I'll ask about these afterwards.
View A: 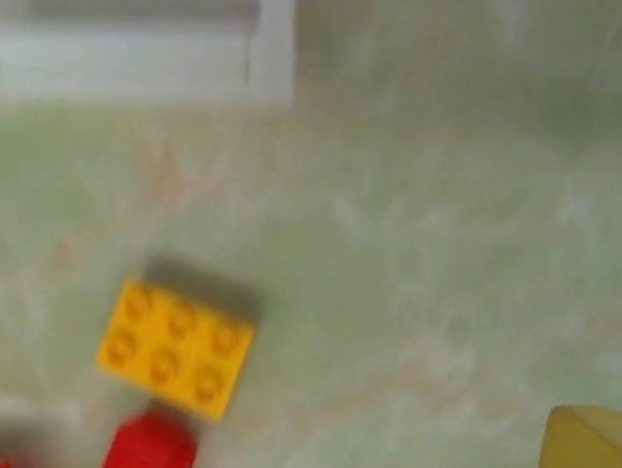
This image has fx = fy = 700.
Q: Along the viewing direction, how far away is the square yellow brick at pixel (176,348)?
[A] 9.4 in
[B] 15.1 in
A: A
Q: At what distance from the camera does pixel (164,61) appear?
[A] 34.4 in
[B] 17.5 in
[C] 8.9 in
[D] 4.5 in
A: C
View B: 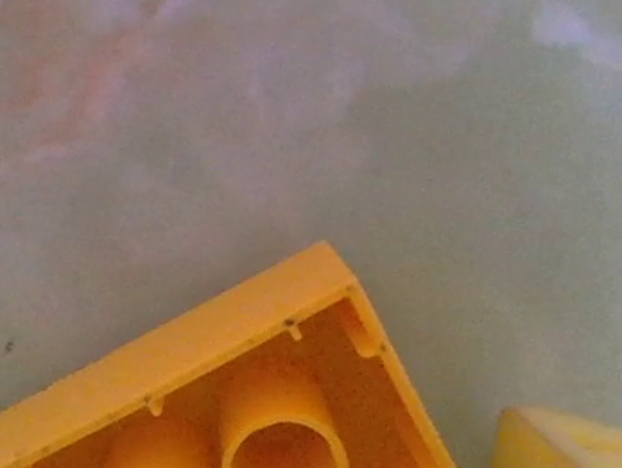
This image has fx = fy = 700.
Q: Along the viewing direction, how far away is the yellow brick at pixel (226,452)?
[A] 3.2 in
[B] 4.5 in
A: A
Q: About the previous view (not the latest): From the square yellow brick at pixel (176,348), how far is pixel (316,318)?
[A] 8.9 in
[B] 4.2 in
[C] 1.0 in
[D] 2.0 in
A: D
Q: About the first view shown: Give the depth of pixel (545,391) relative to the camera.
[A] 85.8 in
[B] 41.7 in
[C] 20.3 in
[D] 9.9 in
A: D
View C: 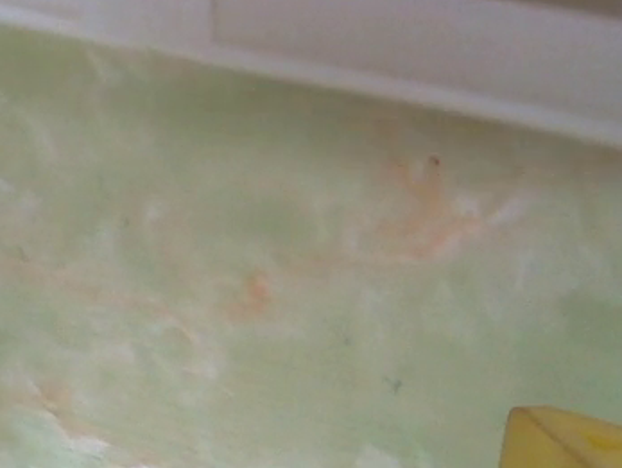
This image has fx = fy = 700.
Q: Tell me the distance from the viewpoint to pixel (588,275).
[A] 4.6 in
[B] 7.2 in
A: B
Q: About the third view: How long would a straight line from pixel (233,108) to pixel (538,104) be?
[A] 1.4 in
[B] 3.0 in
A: B
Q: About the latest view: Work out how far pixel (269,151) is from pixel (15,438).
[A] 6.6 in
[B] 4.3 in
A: B
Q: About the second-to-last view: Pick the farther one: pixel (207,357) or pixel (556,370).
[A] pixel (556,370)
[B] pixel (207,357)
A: A
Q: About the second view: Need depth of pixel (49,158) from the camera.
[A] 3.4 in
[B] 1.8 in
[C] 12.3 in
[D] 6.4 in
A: A
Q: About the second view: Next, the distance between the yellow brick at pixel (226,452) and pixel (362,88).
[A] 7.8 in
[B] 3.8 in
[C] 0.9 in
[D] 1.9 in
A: D
